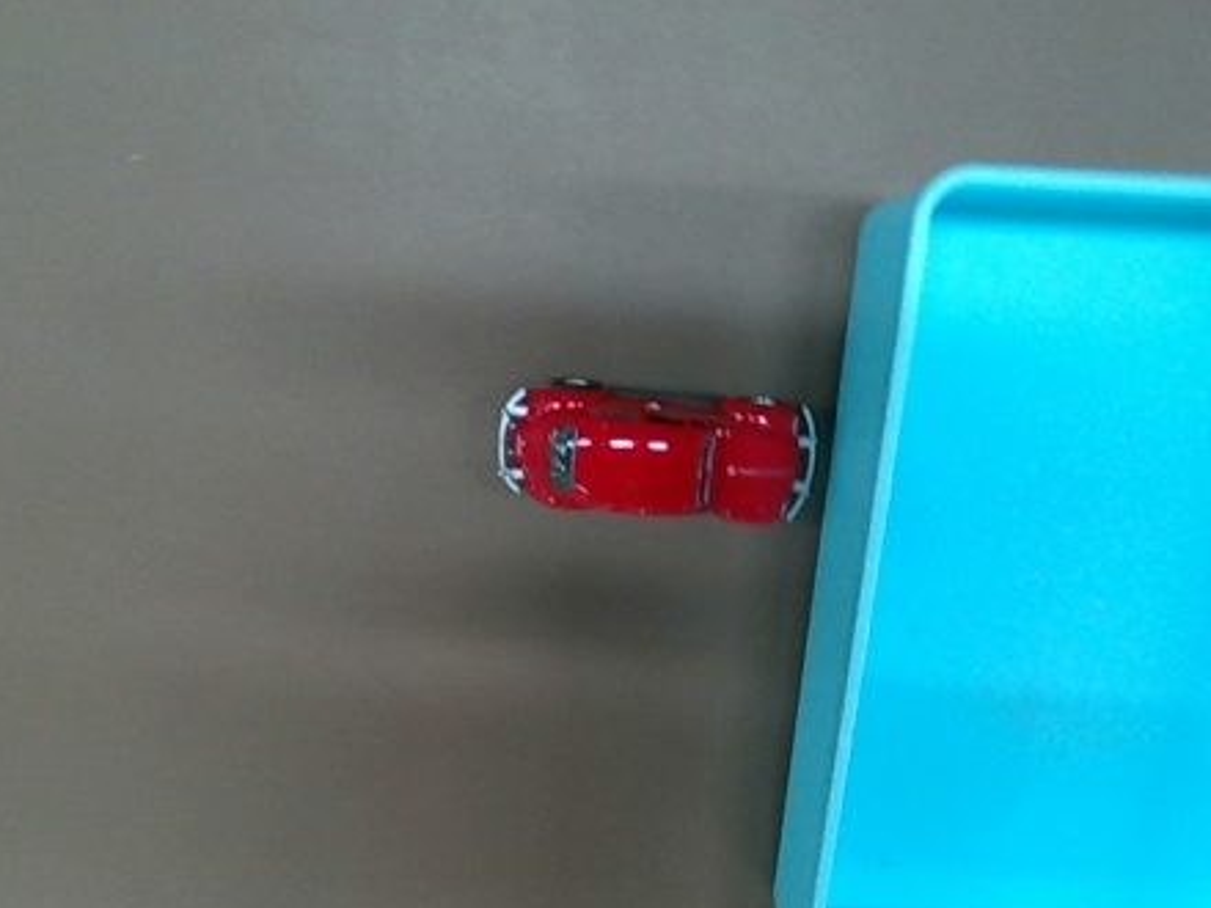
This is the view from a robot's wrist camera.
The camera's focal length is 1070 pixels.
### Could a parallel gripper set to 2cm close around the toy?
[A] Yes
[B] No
B

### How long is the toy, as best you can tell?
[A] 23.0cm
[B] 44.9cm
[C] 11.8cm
C

